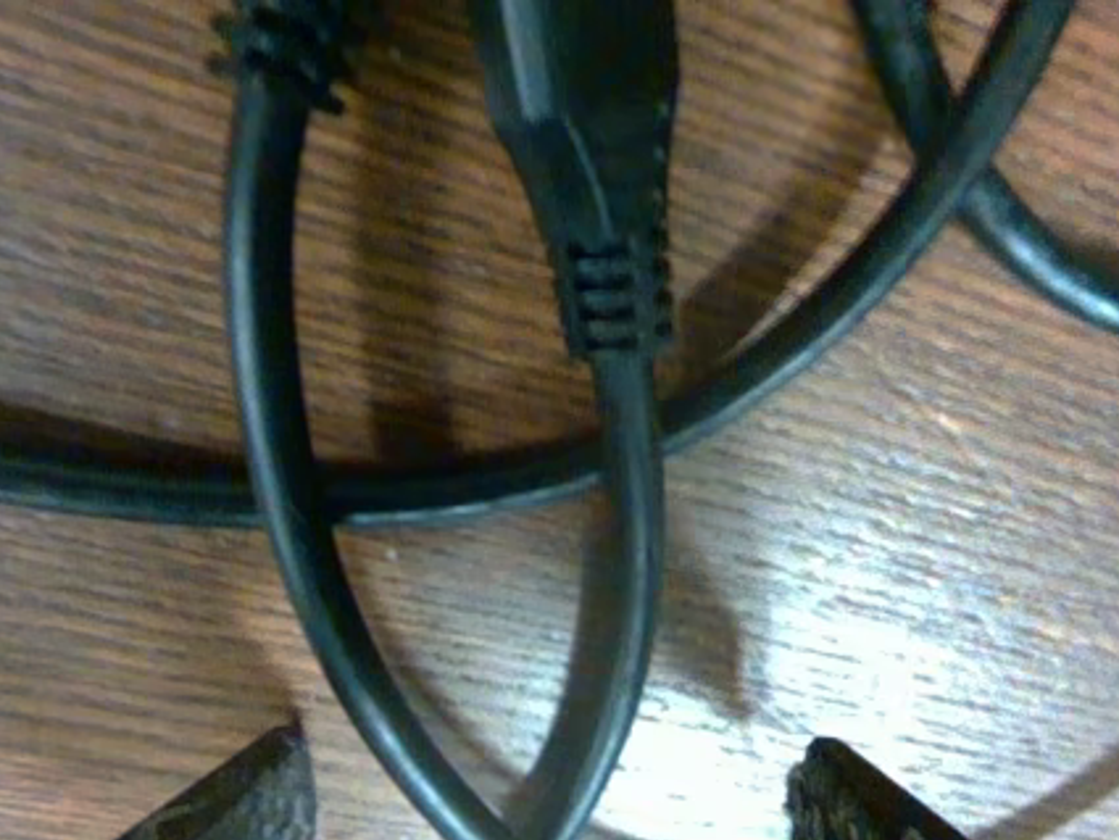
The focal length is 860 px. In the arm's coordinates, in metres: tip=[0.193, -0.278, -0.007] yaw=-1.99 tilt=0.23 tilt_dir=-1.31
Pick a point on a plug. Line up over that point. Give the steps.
Plug: pixel (577, 53)
Going straight down, the gripper lands at: (551, 739)
Gap right in the image ≈ -0.002 m
Gap up in the image ≈ 0.073 m
Image right, in the arm's axes = (cos(yaw), sin(yaw)) = (cos(-1.99), sin(-1.99)) = (-0.407, -0.913)
Image up, in the arm's axes = (-sin(yaw), cos(yaw)) = (0.913, -0.407)
Move = gap right * image right + gap up * image up = -0.002 * (-0.407, -0.913) + 0.073 * (0.913, -0.407) = (0.067, -0.028) m
Target = tip + move = (0.193, -0.278) + (0.067, -0.028) = (0.260, -0.306) m
Distance to move = sqrt(0.067^2 + (-0.028)^2) = 0.073 m
Already lined up (within 0.02 m)? 0.073 >= 0.02, so no
